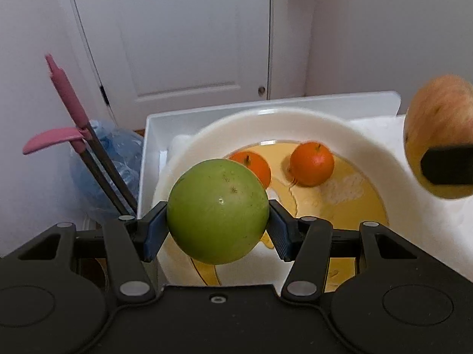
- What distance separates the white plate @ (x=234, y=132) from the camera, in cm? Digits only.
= 25.4
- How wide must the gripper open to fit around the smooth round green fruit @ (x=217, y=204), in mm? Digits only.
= 48
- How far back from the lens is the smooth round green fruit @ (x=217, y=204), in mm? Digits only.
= 119
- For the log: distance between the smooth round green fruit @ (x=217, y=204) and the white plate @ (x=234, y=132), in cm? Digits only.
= 14.0
